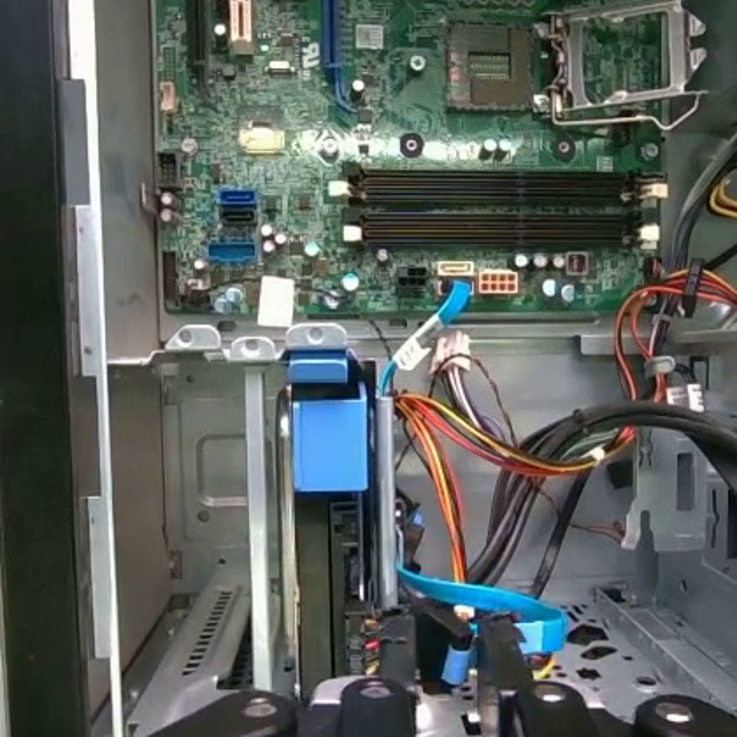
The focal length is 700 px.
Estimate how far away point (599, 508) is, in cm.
37.3
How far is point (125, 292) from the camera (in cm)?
28.2
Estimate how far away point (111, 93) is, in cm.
26.3
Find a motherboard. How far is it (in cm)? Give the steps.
Position in the image: (360, 143)
Edges: (157, 143), (660, 143)
Apparent span = 660 − 157 = 503 px
Actual span ≈ 24.7 cm
Depth = focal length × actual span / apparent span = 700 × 24.7 / 503 = 34.4 cm
